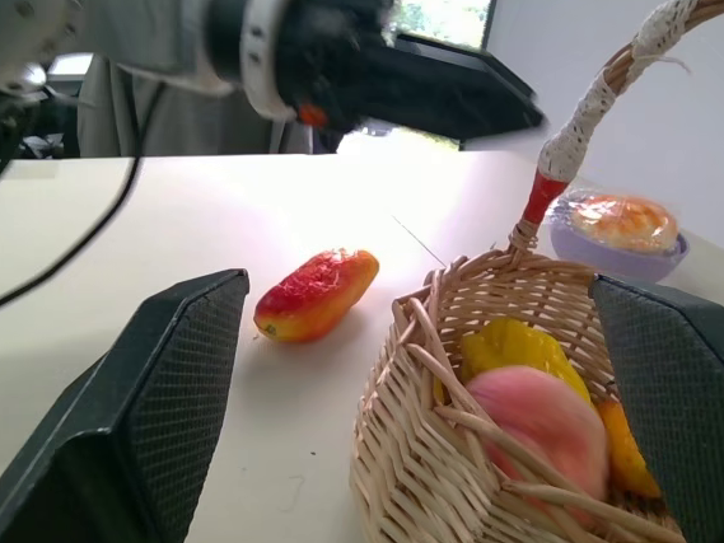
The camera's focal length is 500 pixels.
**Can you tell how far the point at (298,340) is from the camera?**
Roughly 13.4 inches.

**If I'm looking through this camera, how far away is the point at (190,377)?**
Roughly 2.8 inches.

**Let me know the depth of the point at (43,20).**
Roughly 7.3 inches.

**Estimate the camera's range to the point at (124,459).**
Roughly 2.3 inches.

